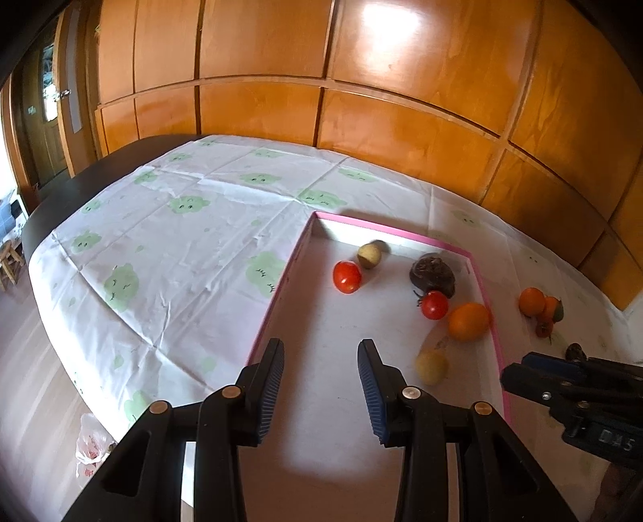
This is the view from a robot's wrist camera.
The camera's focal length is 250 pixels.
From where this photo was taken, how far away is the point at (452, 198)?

The camera sees the point at (452, 198) at a depth of 41.6 cm.

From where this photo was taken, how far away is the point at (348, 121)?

The camera sees the point at (348, 121) at a depth of 43.7 cm.

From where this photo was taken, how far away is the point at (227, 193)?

The camera sees the point at (227, 193) at a depth of 31.9 cm.

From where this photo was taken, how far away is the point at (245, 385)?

The camera sees the point at (245, 385) at a depth of 8.0 cm.

